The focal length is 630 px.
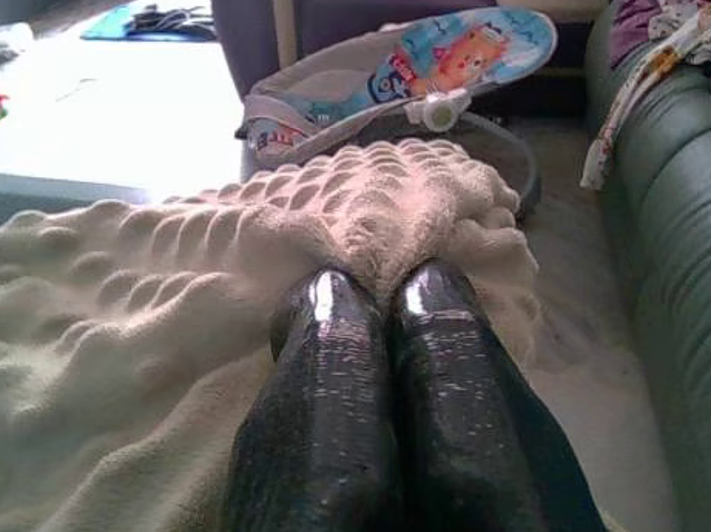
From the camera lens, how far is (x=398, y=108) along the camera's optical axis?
1.226 m

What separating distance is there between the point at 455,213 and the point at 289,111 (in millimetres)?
1351

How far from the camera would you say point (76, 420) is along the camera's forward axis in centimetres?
10.1

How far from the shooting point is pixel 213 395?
0.098 m

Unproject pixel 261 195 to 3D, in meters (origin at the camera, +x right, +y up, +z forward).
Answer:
(-0.026, 0.019, 0.170)

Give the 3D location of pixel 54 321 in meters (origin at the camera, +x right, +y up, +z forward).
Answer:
(-0.061, -0.011, 0.126)

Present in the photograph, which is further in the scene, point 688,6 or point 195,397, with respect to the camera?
point 688,6

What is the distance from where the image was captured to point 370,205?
0.117 metres

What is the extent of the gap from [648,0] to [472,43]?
1.251 feet

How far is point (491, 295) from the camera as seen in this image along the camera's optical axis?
11.7 cm

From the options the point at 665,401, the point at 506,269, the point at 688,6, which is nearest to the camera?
the point at 506,269

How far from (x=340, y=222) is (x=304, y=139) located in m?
1.273

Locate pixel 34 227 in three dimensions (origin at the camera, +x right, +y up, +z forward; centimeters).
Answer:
(-8.0, 1.0, 15.2)

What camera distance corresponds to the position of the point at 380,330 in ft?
0.247

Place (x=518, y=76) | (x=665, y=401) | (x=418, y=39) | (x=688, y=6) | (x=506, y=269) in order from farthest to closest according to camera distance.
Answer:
(x=418, y=39) → (x=518, y=76) → (x=688, y=6) → (x=665, y=401) → (x=506, y=269)

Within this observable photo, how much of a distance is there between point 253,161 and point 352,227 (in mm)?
1581

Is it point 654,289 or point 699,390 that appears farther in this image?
point 654,289

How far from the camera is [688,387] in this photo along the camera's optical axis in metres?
0.749

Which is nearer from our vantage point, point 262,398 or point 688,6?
point 262,398

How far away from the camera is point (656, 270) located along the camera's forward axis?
87.1 centimetres

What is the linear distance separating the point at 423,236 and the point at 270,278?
0.027 metres

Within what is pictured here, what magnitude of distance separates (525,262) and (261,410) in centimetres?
7.6

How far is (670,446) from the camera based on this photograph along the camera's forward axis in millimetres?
864
